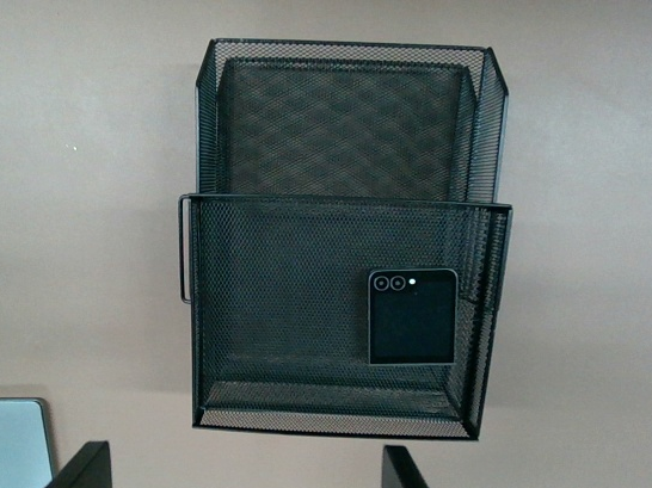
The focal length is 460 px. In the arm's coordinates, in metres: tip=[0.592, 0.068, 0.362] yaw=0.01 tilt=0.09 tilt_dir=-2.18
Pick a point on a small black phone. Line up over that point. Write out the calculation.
Small black phone: pixel (412, 301)
Spot straight below the gripper: (285, 279)
Offset right in the picture: about 0.109 m
Offset up in the picture: about 0.006 m (measured parallel to the ground, though from here the point appears below the landing spot)
Picture right, in the arm's axes = (cos(yaw), sin(yaw)) = (cos(0.01), sin(0.01)) = (1.000, 0.010)
Picture up, in the arm's axes = (-sin(yaw), cos(yaw)) = (-0.010, 1.000)
Move = offset right * picture right + offset up * picture up = 0.109 * (1.000, 0.010) + 0.006 * (-0.010, 1.000) = (0.109, 0.007) m
New position = tip + move = (0.592, 0.068) + (0.109, 0.007) = (0.701, 0.075) m
Distance to move = sqrt(0.109^2 + 0.007^2) = 0.109 m
Already lined up (within 0.02 m)? 0.109 >= 0.02, so no
